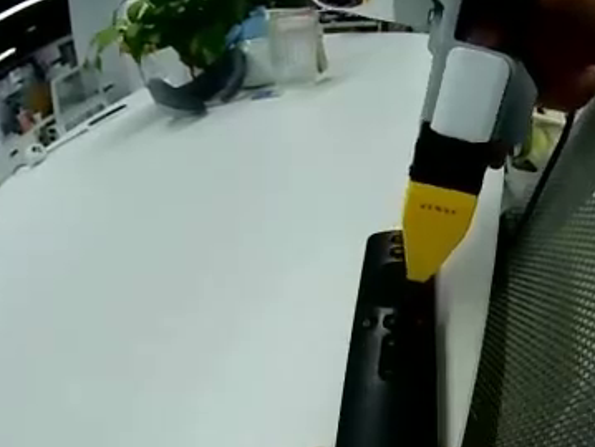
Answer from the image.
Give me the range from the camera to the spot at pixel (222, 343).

0.171 metres

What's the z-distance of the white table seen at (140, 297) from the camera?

0.215 metres

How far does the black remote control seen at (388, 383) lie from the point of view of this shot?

0.105 metres

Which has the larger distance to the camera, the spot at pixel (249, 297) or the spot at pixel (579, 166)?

The spot at pixel (249, 297)

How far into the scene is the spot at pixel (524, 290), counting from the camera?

0.145 metres

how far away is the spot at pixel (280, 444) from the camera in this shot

0.122 metres

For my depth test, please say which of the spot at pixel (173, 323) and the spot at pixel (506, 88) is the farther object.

The spot at pixel (173, 323)

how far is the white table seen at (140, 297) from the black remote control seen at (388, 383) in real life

0.175 metres

